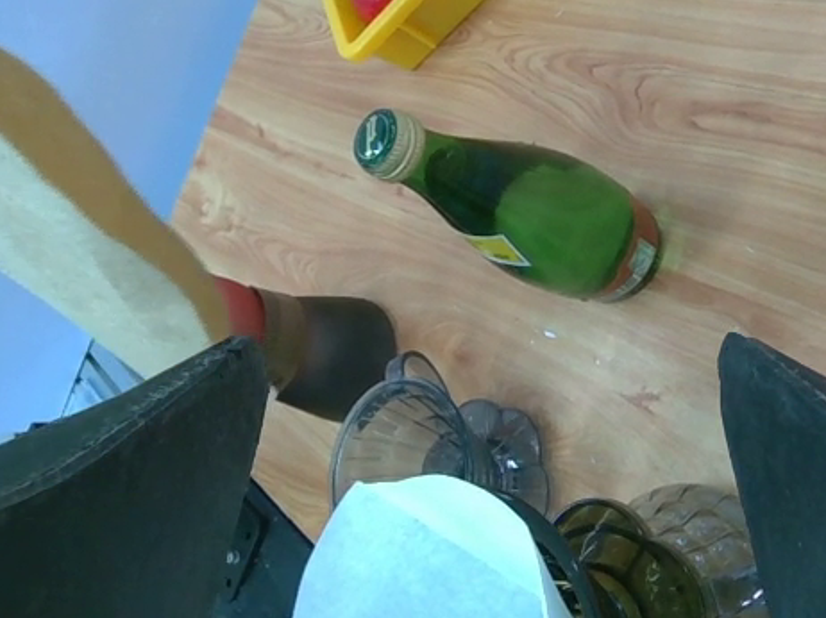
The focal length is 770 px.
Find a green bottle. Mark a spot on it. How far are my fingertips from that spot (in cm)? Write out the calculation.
Where the fingertips would meet: at (462, 353), depth ≈ 14.9 cm
Green bottle: at (535, 206), depth ≈ 34.6 cm
Forward = object depth - fingertip depth = 34.6 - 14.9 = 19.7 cm
Right of the fingertips ≈ 2.5 cm
Down from the fingertips ≈ -4.2 cm
Distance = √(forward² + right² + down²) = √(19.7² + 2.5² + (-4.2)²) = 20.3 cm
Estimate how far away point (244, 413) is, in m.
0.14
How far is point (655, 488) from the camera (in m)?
0.37
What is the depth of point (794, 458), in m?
0.11
